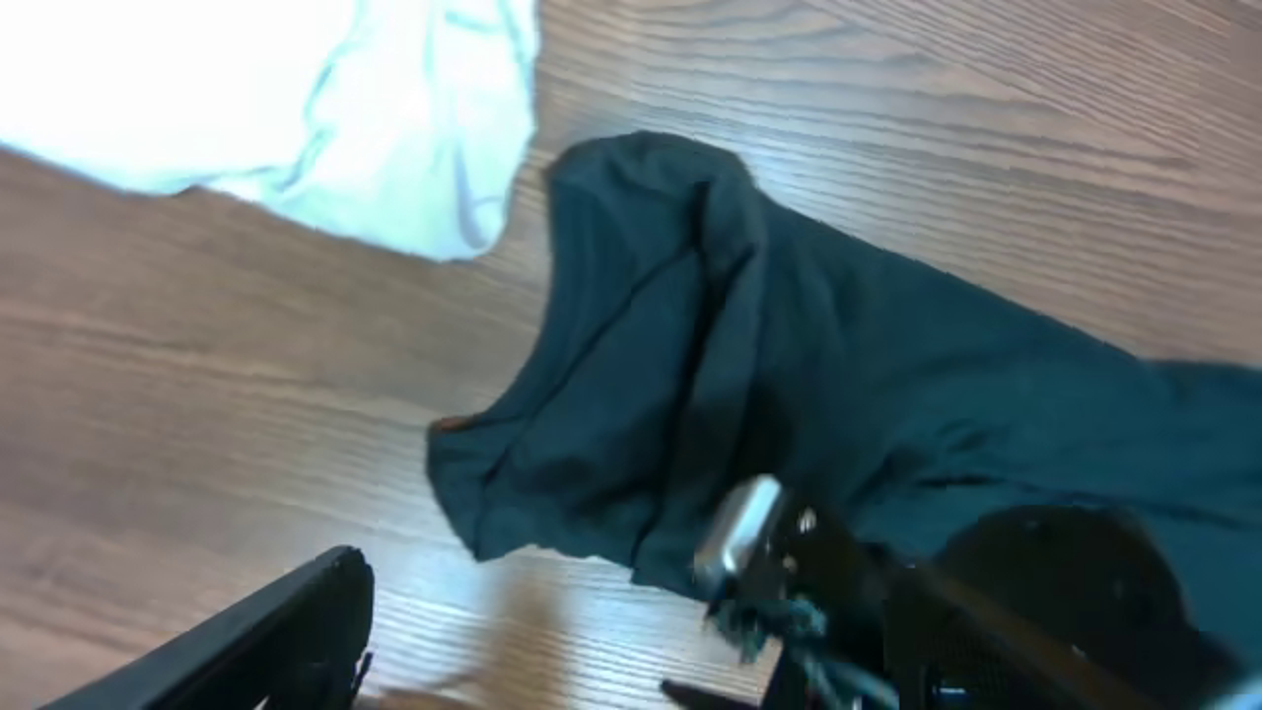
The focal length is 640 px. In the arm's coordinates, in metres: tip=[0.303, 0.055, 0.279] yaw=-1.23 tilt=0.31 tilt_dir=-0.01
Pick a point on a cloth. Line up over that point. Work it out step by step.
Cloth: at (336, 109)
Spot straight below the gripper: (579, 332)
Error right in the picture ≈ -0.112 m
Error up in the picture ≈ 0.112 m
Picture right, in the arm's axes = (cos(yaw), sin(yaw)) = (cos(-1.23), sin(-1.23)) = (0.334, -0.942)
Picture up, in the arm's axes = (-sin(yaw), cos(yaw)) = (0.942, 0.334)
Move = error right * picture right + error up * picture up = -0.112 * (0.334, -0.942) + 0.112 * (0.942, 0.334) = (0.068, 0.143) m
Target = tip + move = (0.303, 0.055) + (0.068, 0.143) = (0.371, 0.198) m
Distance to move = sqrt(0.068^2 + 0.143^2) = 0.158 m
Already lined up (within 0.02 m)? 0.158 >= 0.02, so no
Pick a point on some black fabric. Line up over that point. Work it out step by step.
Black fabric: at (760, 348)
Spot straight below the gripper: (579, 332)
Error right in the picture ≈ 0.110 m
Error up in the picture ≈ -0.009 m
Picture right, in the arm's axes = (cos(yaw), sin(yaw)) = (cos(-1.23), sin(-1.23)) = (0.334, -0.942)
Picture up, in the arm's axes = (-sin(yaw), cos(yaw)) = (0.942, 0.334)
Move = error right * picture right + error up * picture up = 0.110 * (0.334, -0.942) + (-0.009) * (0.942, 0.334) = (0.028, -0.107) m
Target = tip + move = (0.303, 0.055) + (0.028, -0.107) = (0.331, -0.052) m
Distance to move = sqrt(0.028^2 + (-0.107)^2) = 0.111 m
Already lined up (within 0.02 m)? 0.111 >= 0.02, so no
